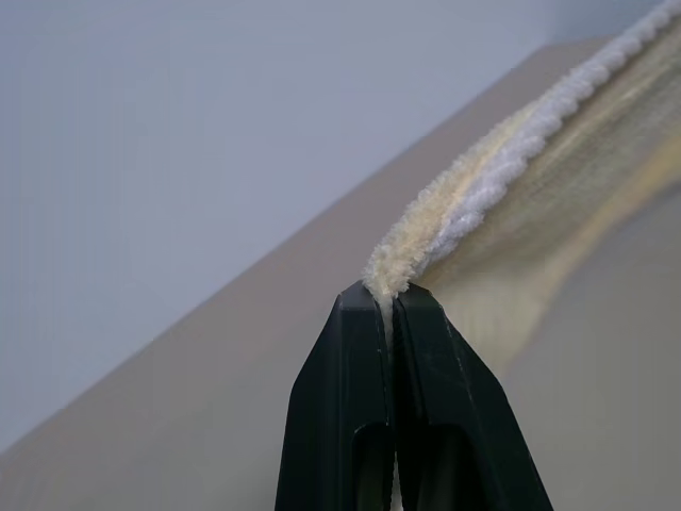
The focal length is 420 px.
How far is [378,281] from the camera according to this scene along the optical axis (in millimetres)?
86

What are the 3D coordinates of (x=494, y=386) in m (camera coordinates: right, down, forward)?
(0.025, 0.021, 0.067)

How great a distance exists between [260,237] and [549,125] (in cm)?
55.4

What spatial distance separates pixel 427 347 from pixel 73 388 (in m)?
0.64

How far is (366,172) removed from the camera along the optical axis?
67.5cm

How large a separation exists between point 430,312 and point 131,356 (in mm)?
614

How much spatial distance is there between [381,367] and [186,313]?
0.59m

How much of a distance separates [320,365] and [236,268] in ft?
1.87

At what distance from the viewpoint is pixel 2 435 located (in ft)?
1.78

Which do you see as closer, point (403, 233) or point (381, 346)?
point (381, 346)

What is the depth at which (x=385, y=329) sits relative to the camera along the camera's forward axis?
0.262 ft

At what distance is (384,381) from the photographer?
6.5cm

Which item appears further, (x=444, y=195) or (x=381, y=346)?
(x=444, y=195)

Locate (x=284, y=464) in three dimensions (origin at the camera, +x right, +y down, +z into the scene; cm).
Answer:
(-0.8, 2.9, 5.8)

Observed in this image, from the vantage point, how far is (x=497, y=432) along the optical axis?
0.06 m

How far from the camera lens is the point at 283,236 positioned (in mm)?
639

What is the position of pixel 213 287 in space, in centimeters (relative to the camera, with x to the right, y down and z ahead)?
(-18.6, 4.5, 61.2)

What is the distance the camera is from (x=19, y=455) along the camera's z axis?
1.728 feet

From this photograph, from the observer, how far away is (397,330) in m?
0.08

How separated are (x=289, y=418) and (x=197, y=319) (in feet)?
1.82
